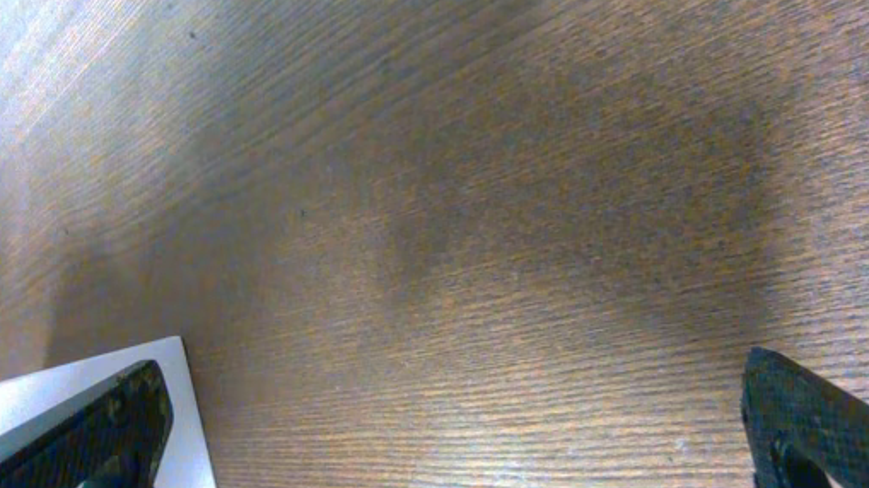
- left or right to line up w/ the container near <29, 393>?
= left
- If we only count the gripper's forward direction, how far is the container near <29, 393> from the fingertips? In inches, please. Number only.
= 3.2
